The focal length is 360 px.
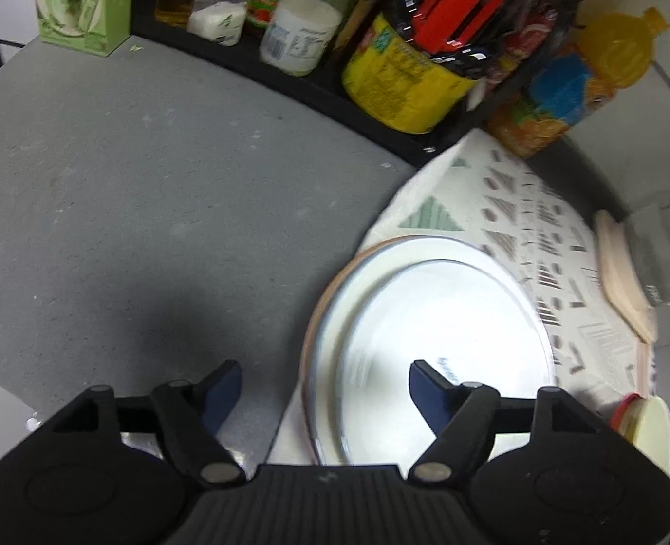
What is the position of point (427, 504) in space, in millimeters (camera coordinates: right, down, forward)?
(16, 38, 50)

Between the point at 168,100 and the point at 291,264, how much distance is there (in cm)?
16.3

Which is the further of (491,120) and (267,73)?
(491,120)

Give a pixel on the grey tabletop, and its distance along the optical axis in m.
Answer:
(111, 199), 0.198 m

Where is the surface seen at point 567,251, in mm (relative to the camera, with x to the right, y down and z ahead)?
(291, -27, 384)

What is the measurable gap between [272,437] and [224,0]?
31.9 cm

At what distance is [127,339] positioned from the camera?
179 millimetres

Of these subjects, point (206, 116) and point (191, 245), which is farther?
point (206, 116)

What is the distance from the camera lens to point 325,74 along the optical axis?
0.291m

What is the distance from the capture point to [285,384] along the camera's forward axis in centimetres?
20.8

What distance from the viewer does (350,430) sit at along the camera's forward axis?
17.1 centimetres

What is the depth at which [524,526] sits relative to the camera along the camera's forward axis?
0.041 meters

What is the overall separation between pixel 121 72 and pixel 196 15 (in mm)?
79

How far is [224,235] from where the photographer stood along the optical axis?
22.3 centimetres

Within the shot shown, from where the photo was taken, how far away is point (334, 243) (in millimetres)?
253

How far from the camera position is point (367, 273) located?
0.201 metres

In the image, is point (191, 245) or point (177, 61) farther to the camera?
point (177, 61)

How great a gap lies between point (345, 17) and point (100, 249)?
25.6 centimetres
